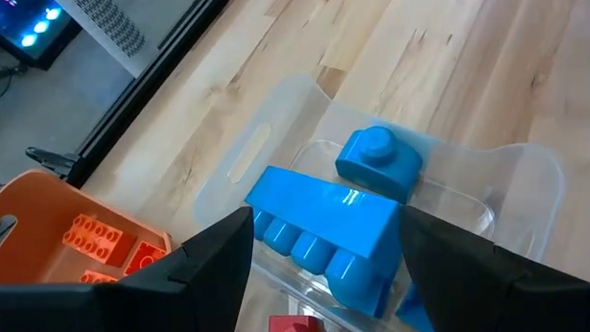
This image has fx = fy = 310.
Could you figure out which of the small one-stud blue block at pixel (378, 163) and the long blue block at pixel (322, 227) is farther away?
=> the small one-stud blue block
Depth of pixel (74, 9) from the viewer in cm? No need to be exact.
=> 109 cm
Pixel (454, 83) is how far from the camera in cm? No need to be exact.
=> 30 cm
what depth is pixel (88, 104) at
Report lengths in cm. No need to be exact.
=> 184 cm
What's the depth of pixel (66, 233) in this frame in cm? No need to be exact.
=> 31 cm
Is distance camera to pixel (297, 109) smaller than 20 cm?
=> no
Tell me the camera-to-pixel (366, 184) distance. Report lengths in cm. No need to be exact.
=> 26 cm
